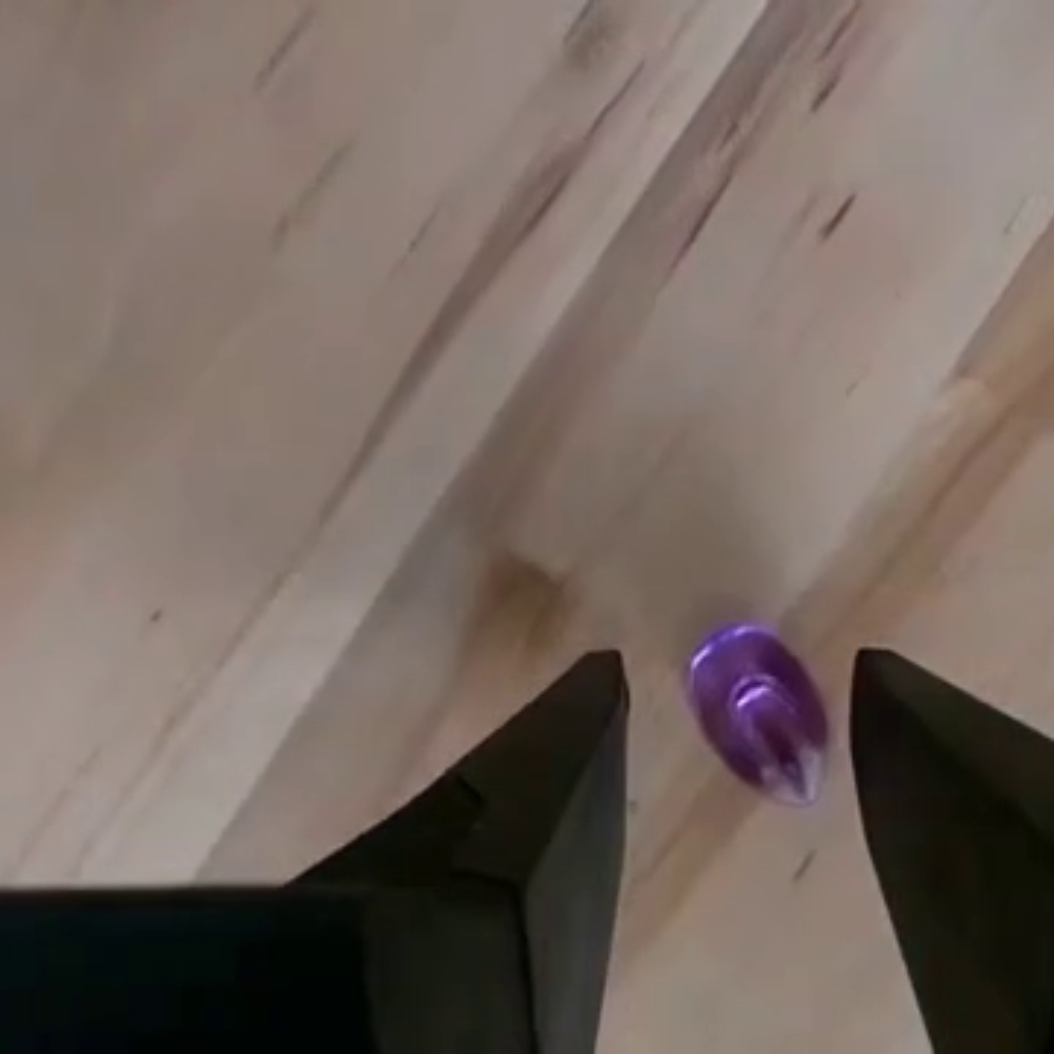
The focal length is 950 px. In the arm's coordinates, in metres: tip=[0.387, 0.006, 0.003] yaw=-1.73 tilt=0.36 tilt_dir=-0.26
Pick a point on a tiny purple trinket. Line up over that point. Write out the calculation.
Tiny purple trinket: pixel (756, 712)
Spot straight below the gripper: (743, 672)
Error right in the picture ≈ 0.001 m
Error up in the picture ≈ -0.005 m
Picture right, in the arm's axes = (cos(yaw), sin(yaw)) = (cos(-1.73), sin(-1.73)) = (-0.159, -0.987)
Picture up, in the arm's axes = (-sin(yaw), cos(yaw)) = (0.987, -0.159)
Move = error right × picture right + error up × picture up = 0.001 × (-0.159, -0.987) + (-0.005) × (0.987, -0.159) = (-0.005, 0.000) m
Goal = tip + move = (0.387, 0.006) + (-0.005, 0.000) = (0.382, 0.006) m
Length of the move = √((-0.005)² + 0.000²) = 0.005 m
Lined up already (within 0.02 m)? 0.005 < 0.02, so yes
